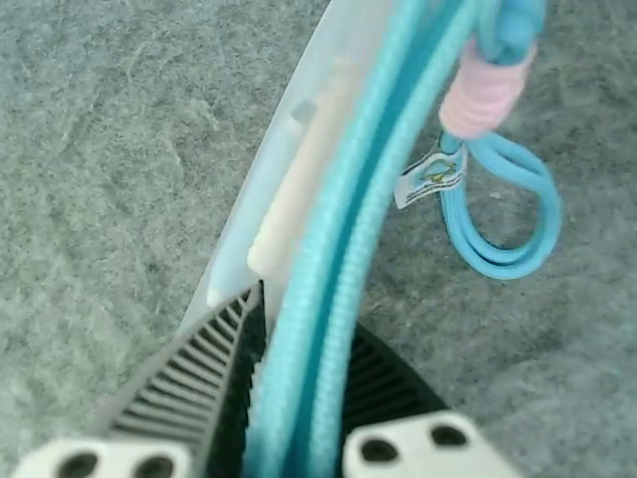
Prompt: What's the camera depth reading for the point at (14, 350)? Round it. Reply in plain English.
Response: Estimated at 18 cm.

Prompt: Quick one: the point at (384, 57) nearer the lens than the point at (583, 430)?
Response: yes

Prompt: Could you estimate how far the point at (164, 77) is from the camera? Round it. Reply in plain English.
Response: I'd say 20 cm.

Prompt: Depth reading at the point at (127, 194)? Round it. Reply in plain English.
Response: Roughly 19 cm from the viewpoint.

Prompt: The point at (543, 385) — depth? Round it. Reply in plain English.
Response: That's 17 cm.

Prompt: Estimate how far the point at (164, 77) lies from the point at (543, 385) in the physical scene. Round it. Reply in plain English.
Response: Straight line: 21 cm.

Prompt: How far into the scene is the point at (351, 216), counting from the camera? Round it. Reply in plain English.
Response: The depth is 9 cm.

